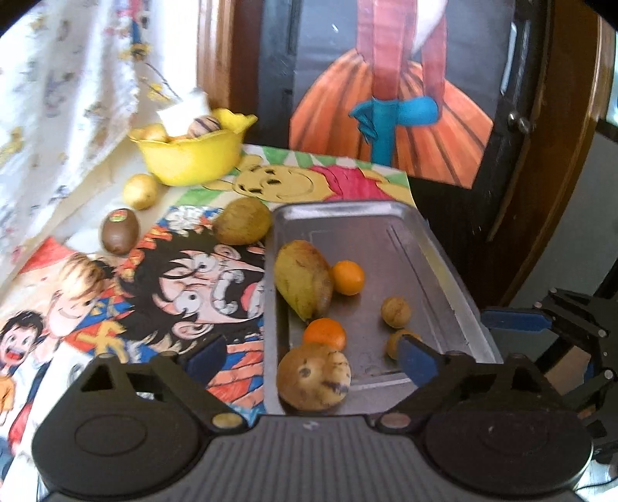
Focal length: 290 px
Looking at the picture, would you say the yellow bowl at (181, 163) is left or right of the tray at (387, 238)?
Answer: left
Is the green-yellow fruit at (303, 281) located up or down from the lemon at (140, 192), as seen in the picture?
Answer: down
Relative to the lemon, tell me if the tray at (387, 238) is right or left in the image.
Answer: right
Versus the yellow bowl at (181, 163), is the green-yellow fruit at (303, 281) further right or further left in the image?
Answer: right
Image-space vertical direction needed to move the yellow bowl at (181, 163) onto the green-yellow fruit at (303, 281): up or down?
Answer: down
